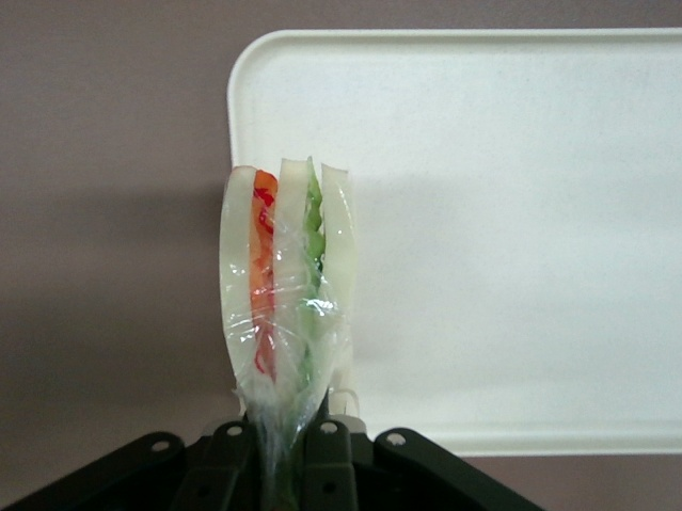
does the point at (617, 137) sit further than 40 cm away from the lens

no

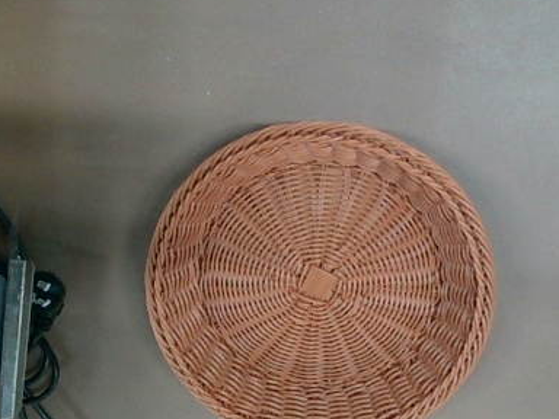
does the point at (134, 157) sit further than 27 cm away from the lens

yes

